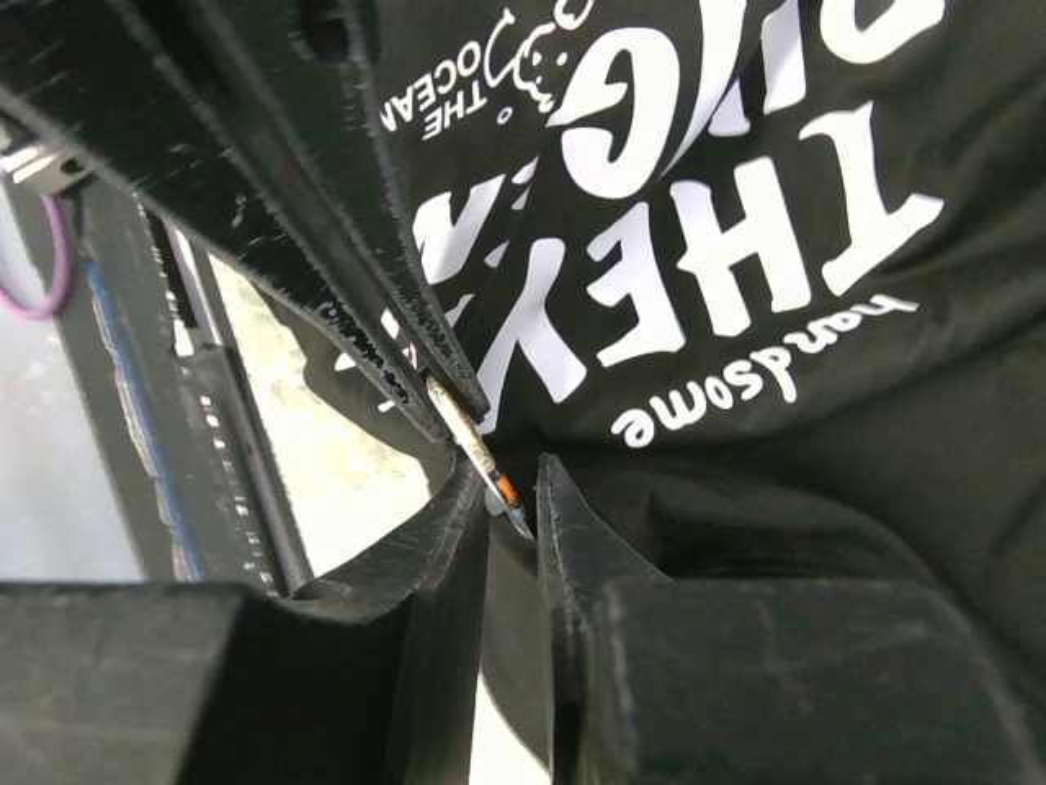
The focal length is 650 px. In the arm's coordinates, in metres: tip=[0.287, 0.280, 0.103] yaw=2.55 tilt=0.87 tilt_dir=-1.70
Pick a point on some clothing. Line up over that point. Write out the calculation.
Clothing: at (731, 237)
Going straight down, the gripper lands at: (586, 438)
Offset right in the image ≈ 0.032 m
Offset up in the image ≈ 0.058 m
Image right, in the arm's axes = (cos(yaw), sin(yaw)) = (cos(2.55), sin(2.55)) = (-0.830, 0.558)
Image up, in the arm's axes = (-sin(yaw), cos(yaw)) = (-0.558, -0.830)
Move = offset right × image right + offset up × image up = 0.032 × (-0.830, 0.558) + 0.058 × (-0.558, -0.830) = (-0.059, -0.030) m
Goal = tip + move = (0.287, 0.280) + (-0.059, -0.030) = (0.228, 0.250) m
Length of the move = √((-0.059)² + (-0.030)²) = 0.066 m
Already lined up (within 0.02 m)? 0.066 ≥ 0.02, so no
